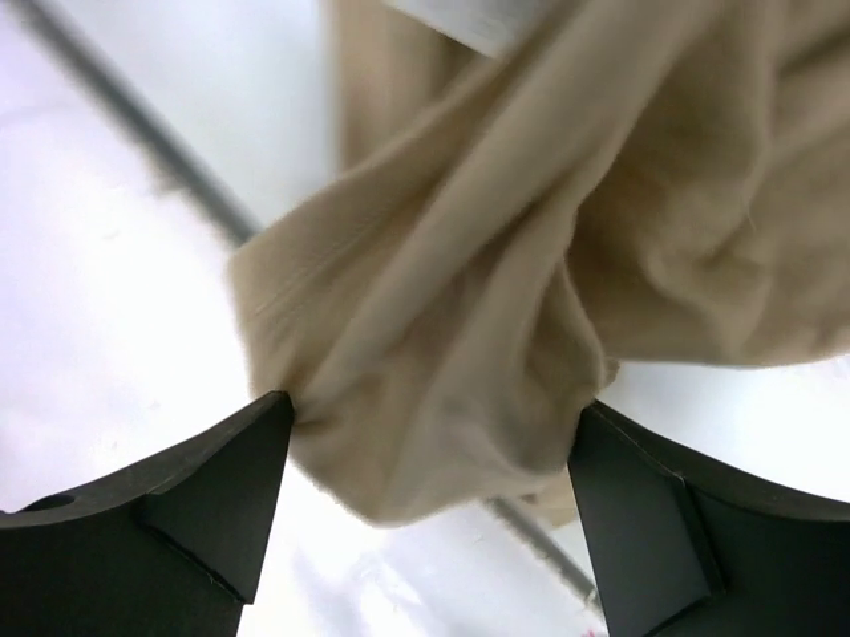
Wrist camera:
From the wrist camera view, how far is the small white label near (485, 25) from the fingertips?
10 cm

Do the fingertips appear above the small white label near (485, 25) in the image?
no

